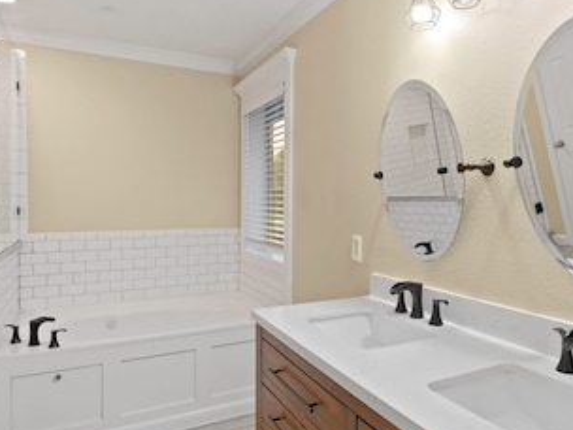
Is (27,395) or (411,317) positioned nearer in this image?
(411,317)

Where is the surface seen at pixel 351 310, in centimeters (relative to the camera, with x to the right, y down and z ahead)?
(27, 37, 186)

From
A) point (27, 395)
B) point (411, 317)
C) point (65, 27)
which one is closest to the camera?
point (411, 317)

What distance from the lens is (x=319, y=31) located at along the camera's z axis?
265 centimetres

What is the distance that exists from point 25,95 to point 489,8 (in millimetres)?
3315

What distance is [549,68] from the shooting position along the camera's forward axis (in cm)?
126

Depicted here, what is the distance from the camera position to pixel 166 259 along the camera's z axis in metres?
4.09

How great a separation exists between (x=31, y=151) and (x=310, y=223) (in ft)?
7.21

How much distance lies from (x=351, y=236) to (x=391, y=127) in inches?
23.9

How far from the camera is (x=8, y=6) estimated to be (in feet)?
10.3

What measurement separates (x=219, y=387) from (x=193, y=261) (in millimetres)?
1307

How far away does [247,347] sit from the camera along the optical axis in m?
3.16

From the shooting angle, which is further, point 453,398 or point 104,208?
point 104,208

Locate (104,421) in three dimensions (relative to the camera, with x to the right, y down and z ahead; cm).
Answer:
(-97, 114, 286)

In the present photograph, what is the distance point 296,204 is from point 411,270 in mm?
1217

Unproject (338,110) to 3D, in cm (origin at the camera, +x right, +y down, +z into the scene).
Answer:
(29, -55, 246)

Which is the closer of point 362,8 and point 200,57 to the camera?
point 362,8

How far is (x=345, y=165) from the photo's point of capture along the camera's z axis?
94.9 inches

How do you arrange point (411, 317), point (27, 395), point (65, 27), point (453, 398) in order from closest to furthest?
1. point (453, 398)
2. point (411, 317)
3. point (27, 395)
4. point (65, 27)

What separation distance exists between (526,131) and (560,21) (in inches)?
12.5

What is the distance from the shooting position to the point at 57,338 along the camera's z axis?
9.78 feet

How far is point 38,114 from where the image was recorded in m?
3.70

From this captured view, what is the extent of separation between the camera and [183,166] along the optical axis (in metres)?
4.13
